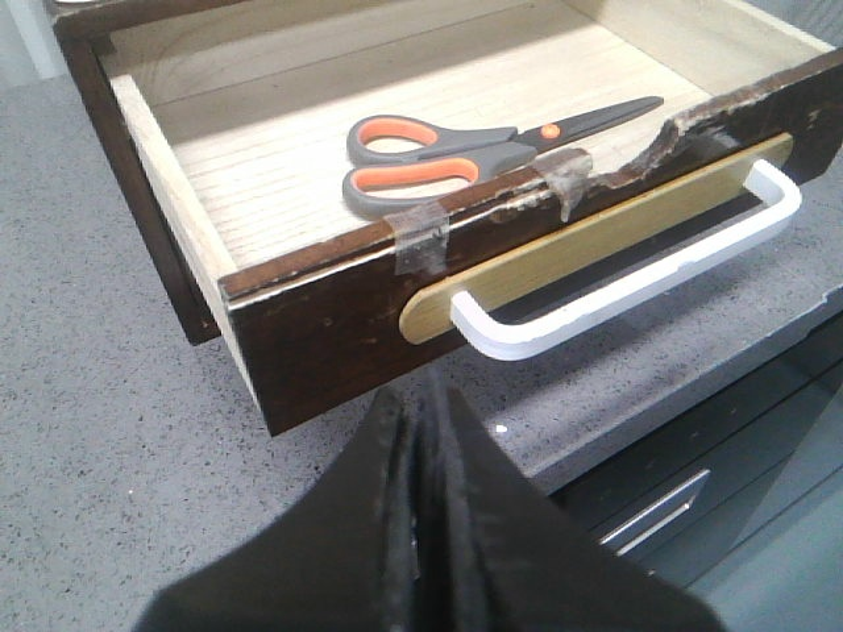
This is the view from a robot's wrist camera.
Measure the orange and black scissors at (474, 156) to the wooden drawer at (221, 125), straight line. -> Roughly 5.7 inches in a straight line.
